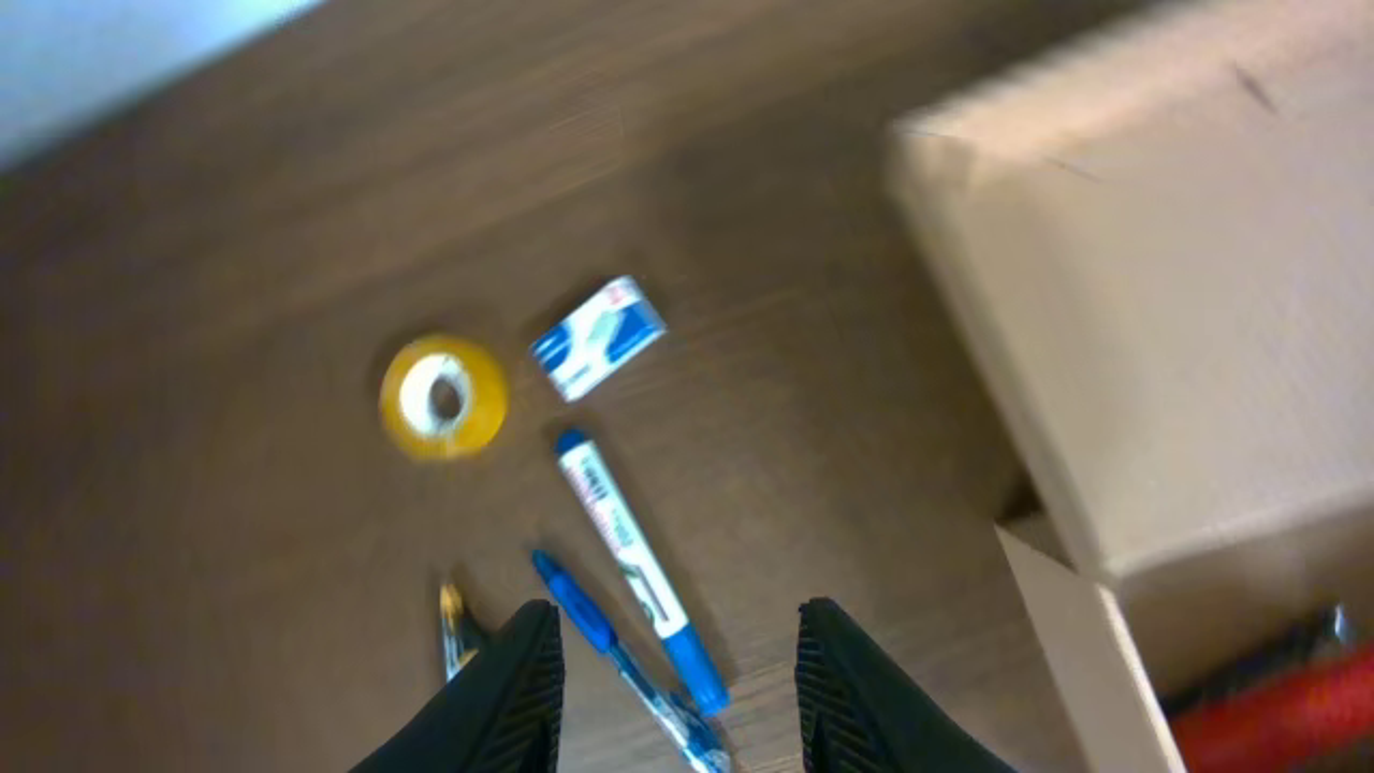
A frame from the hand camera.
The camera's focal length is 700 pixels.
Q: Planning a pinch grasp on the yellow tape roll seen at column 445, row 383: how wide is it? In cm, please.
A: Best guess: 5.8 centimetres.
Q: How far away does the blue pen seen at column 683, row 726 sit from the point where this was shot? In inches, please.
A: About 12.2 inches from the camera.
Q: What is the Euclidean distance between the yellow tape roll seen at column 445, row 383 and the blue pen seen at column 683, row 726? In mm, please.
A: Looks like 195 millimetres.
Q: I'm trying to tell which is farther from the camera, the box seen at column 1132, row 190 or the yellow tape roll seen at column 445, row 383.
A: The yellow tape roll sits farther back.
